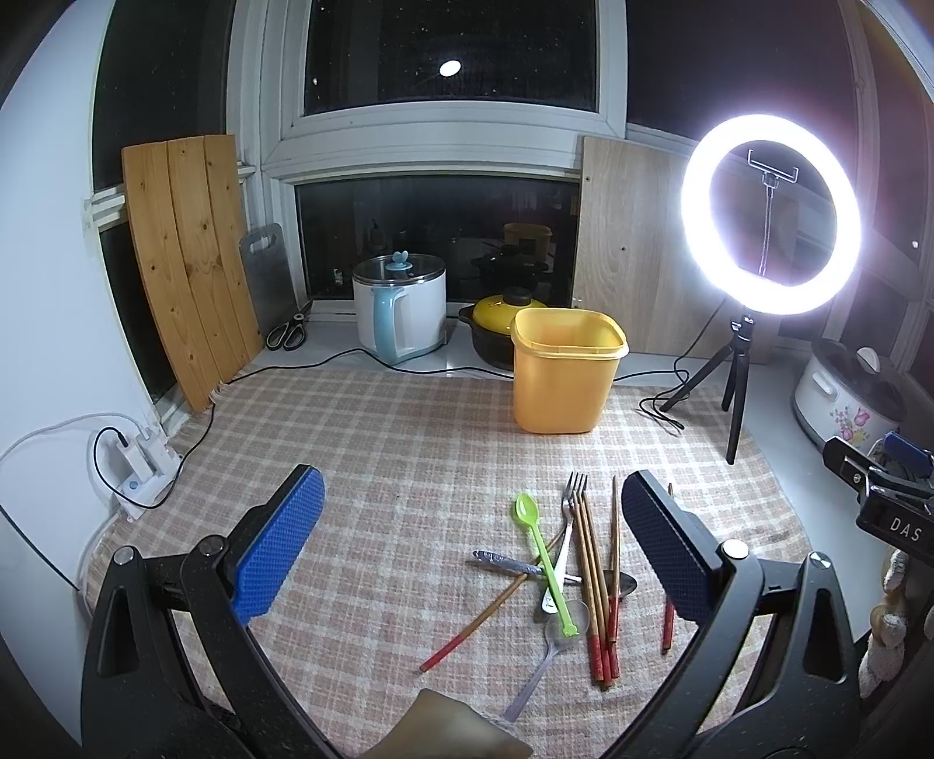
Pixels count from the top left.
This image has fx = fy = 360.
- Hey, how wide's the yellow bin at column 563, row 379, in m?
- 0.128 metres
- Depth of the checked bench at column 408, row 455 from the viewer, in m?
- 0.440 metres
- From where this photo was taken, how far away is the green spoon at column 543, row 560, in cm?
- 30.8 centimetres
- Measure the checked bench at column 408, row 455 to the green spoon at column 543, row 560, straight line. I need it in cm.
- 21.3 centimetres
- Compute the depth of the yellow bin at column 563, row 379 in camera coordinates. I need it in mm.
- 418 millimetres
